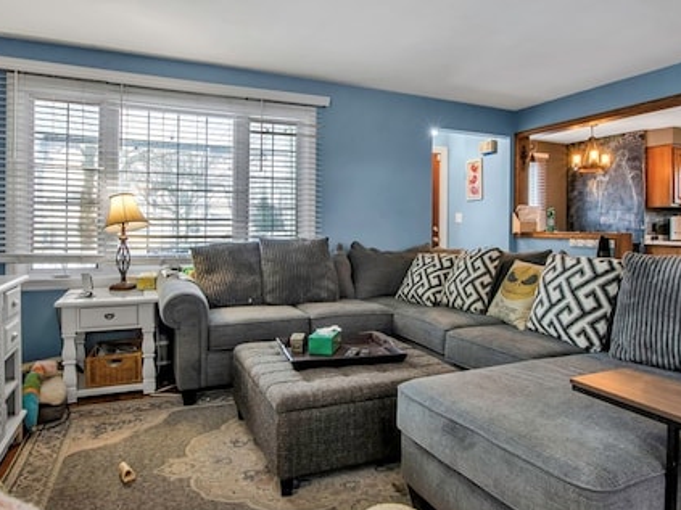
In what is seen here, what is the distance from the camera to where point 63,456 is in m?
2.17

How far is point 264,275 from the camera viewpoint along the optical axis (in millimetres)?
3465

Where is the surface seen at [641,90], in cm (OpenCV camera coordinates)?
(253, -139, 371)

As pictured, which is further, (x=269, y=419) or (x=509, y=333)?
(x=509, y=333)

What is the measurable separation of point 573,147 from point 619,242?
2570 millimetres

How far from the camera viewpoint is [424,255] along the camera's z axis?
12.5 ft

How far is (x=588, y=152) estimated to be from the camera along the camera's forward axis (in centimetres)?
533

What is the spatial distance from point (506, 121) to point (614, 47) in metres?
1.87

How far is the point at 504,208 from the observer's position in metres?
5.25

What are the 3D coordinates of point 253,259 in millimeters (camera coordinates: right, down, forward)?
(-670, 27, 3466)

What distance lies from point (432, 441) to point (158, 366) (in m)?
2.23

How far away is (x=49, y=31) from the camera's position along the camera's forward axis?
2.89 m

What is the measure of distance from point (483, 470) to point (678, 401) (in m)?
0.55

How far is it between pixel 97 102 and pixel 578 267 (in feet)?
11.1

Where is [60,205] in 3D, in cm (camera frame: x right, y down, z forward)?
(-203, -37, 322)

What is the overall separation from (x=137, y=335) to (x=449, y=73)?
324cm

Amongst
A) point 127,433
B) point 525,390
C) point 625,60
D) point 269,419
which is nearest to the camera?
point 525,390

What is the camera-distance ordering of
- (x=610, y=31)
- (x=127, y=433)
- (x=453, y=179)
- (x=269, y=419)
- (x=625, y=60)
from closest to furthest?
(x=269, y=419) → (x=127, y=433) → (x=610, y=31) → (x=625, y=60) → (x=453, y=179)

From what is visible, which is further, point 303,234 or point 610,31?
point 303,234

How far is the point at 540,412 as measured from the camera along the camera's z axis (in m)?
1.44

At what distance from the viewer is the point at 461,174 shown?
6.08m

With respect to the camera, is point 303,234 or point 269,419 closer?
point 269,419

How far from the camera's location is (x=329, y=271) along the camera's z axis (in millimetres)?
3665
